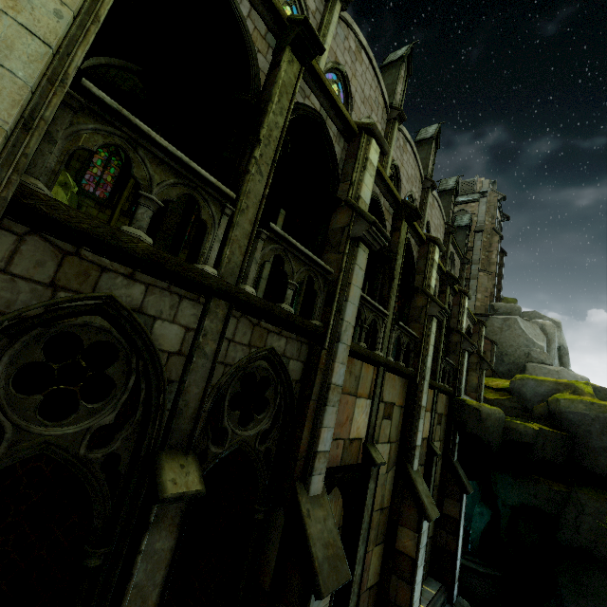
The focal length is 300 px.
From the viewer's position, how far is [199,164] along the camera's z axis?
7.26m

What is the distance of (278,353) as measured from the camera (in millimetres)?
5691

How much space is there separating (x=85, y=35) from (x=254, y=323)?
3.99 metres

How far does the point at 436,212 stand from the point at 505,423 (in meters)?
15.1

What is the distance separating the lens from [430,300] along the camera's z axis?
11492mm

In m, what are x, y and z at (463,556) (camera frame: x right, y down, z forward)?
(9.32, 14.74, 17.70)

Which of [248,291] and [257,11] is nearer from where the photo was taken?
[248,291]

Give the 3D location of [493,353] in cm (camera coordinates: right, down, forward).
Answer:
(1589, 416, 2536)

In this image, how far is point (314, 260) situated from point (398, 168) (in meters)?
14.1

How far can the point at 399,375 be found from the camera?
10.3 m

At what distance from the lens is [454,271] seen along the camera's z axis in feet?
92.2

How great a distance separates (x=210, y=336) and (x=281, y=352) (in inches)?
64.5

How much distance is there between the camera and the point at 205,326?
4.50 m

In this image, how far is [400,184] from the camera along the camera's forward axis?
1773 centimetres

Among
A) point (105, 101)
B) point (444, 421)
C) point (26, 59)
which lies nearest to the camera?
point (26, 59)

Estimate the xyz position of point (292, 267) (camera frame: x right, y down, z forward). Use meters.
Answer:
(-0.21, -0.69, 5.93)

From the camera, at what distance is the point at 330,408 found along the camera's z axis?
625cm

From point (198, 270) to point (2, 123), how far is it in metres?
2.26

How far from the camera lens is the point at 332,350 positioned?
21.1 ft

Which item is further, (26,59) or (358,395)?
(358,395)

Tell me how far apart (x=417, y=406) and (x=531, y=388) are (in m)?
14.2

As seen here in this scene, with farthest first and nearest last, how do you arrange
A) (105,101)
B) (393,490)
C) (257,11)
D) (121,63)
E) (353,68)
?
(353,68) > (393,490) > (121,63) > (257,11) > (105,101)

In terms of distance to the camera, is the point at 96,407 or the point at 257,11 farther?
the point at 257,11
